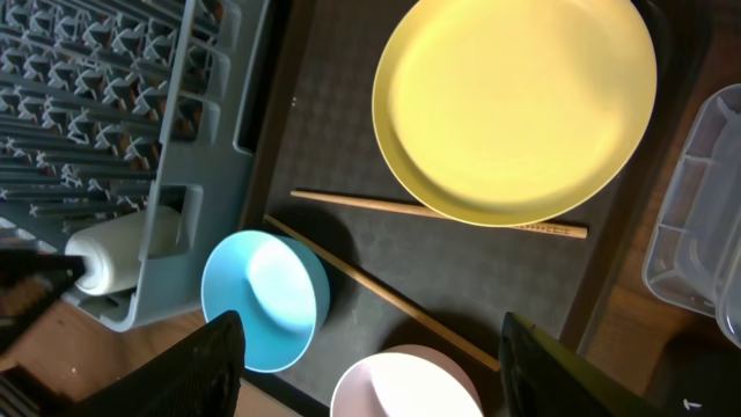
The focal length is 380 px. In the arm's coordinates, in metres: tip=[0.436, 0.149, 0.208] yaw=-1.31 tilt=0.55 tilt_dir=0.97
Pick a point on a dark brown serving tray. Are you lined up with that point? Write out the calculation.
Dark brown serving tray: at (477, 272)
Going straight down, the gripper lands at: (470, 248)
Gap right in the picture ≈ 0.006 m
Gap up in the picture ≈ -0.019 m
Picture right, in the arm's axes = (cos(yaw), sin(yaw)) = (cos(-1.31), sin(-1.31)) = (0.258, -0.966)
Picture up, in the arm's axes = (-sin(yaw), cos(yaw)) = (0.966, 0.258)
Move = gap right × picture right + gap up × picture up = 0.006 × (0.258, -0.966) + (-0.019) × (0.966, 0.258) = (-0.017, -0.011) m
Goal = tip + move = (0.436, 0.149) + (-0.017, -0.011) = (0.419, 0.138) m
Distance to move = √((-0.017)² + (-0.011)²) = 0.02025 m
Lined up (within 0.02 m)? 0.02025 ≥ 0.02, so no
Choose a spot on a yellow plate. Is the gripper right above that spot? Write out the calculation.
Yellow plate: at (515, 86)
Going straight down, the gripper lands at: (470, 248)
Gap right in the picture ≈ 0.033 m
Gap up in the picture ≈ 0.120 m
Picture right, in the arm's axes = (cos(yaw), sin(yaw)) = (cos(-1.31), sin(-1.31)) = (0.258, -0.966)
Picture up, in the arm's axes = (-sin(yaw), cos(yaw)) = (0.966, 0.258)
Move = gap right × picture right + gap up × picture up = 0.033 × (0.258, -0.966) + 0.120 × (0.966, 0.258) = (0.124, -0.001) m
Goal = tip + move = (0.436, 0.149) + (0.124, -0.001) = (0.560, 0.148) m
Distance to move = √(0.124² + (-0.001)²) = 0.124 m
Lined up (within 0.02 m)? 0.124 ≥ 0.02, so no
